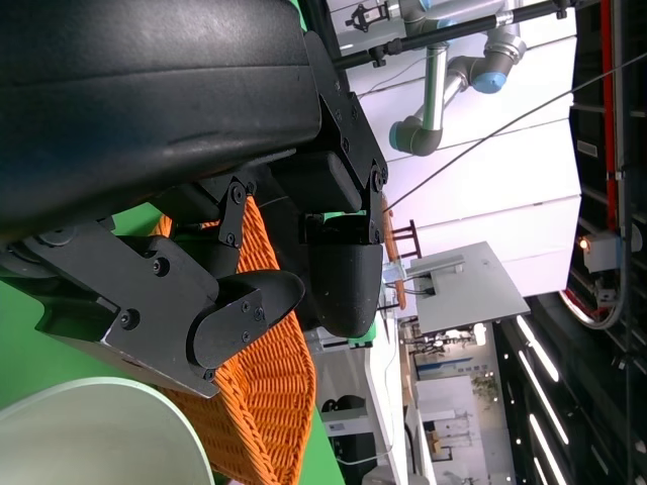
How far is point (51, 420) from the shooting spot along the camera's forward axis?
19.0cm

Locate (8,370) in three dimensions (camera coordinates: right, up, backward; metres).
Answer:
(-0.192, -0.076, -0.233)

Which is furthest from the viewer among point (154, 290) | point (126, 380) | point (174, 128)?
point (126, 380)

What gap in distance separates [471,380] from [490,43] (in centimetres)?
483.6

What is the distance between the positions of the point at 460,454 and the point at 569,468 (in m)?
1.426

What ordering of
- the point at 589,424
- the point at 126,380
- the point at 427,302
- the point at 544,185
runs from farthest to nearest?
the point at 589,424 > the point at 544,185 > the point at 427,302 > the point at 126,380

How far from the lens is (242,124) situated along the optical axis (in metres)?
0.074

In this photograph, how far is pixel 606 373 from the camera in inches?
185.96

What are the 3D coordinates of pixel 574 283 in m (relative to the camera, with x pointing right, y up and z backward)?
(3.275, -0.537, -5.252)

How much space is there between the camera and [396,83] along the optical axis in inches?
74.00

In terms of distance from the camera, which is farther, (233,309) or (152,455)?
(152,455)

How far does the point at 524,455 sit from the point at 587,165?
3.938 metres

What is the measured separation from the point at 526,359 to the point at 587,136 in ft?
9.724

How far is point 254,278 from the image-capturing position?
0.118 m

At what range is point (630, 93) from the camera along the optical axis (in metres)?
3.811

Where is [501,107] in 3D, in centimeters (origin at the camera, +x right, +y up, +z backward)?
(84.4, 66.7, -193.2)

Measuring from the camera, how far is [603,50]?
4.158 metres

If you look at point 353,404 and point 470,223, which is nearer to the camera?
point 353,404

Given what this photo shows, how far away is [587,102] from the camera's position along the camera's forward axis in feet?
14.989

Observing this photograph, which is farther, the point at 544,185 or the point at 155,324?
the point at 544,185

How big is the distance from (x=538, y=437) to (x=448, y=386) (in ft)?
4.489

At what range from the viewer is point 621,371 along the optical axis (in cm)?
468.9

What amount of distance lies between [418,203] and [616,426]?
4413 millimetres
